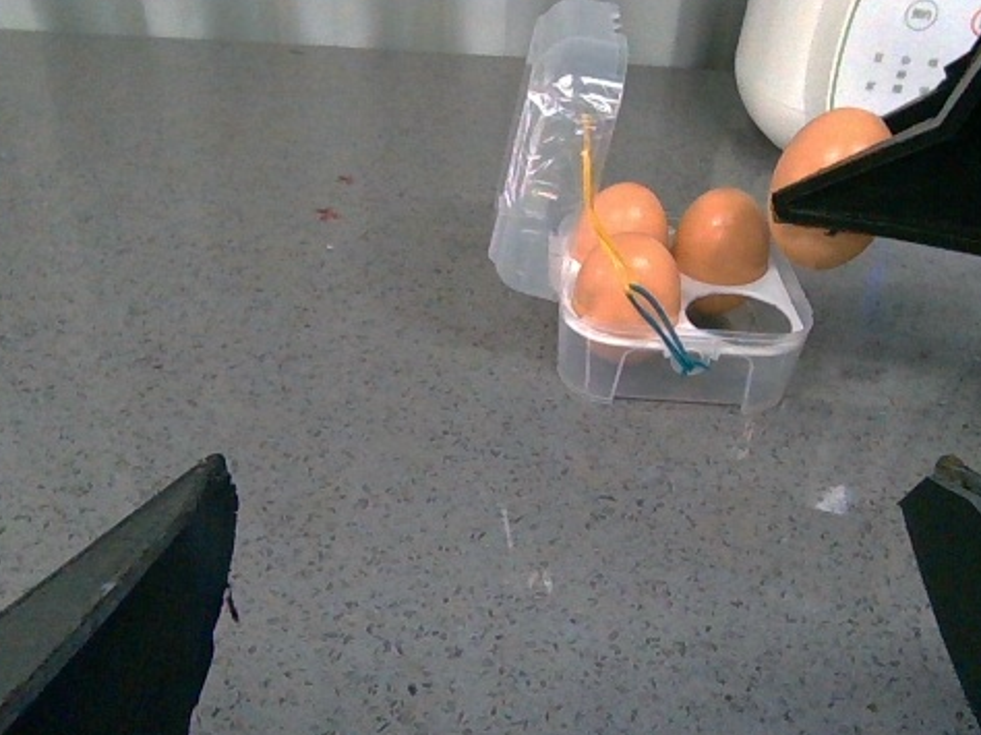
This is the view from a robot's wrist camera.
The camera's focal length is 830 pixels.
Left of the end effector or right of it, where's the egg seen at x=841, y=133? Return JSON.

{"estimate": "right"}

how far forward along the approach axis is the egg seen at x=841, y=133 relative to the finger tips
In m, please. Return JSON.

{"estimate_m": 0.198}

